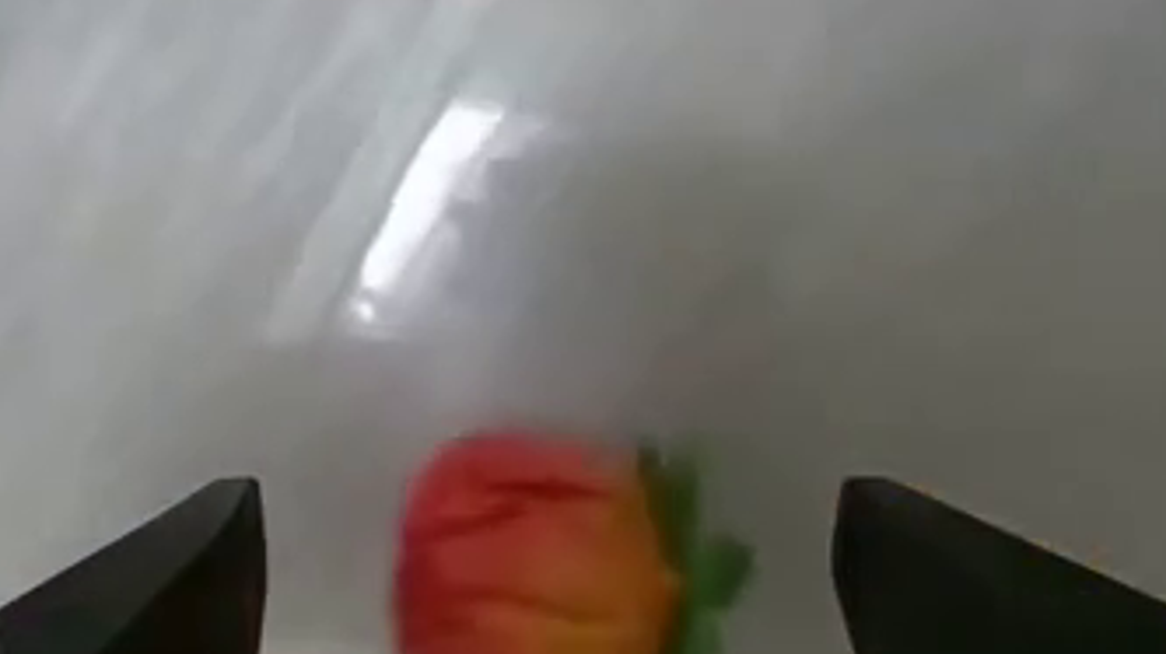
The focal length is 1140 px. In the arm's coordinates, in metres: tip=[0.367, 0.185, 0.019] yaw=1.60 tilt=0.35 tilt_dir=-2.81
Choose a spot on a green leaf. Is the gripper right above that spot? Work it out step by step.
Green leaf: at (709, 571)
Spot straight below the gripper: (551, 519)
Offset right in the image ≈ 0.018 m
Offset up in the image ≈ -0.010 m
Image right, in the arm's axes = (cos(yaw), sin(yaw)) = (cos(1.60), sin(1.60)) = (-0.029, 1.000)
Image up, in the arm's axes = (-sin(yaw), cos(yaw)) = (-1.000, -0.029)
Move = offset right × image right + offset up × image up = 0.018 × (-0.029, 1.000) + (-0.010) × (-1.000, -0.029) = (0.009, 0.018) m
Goal = tip + move = (0.367, 0.185) + (0.009, 0.018) = (0.376, 0.203) m
Distance to move = √(0.009² + 0.018²) = 0.02012 m
Lined up (within 0.02 m)? 0.02012 ≥ 0.02, so no
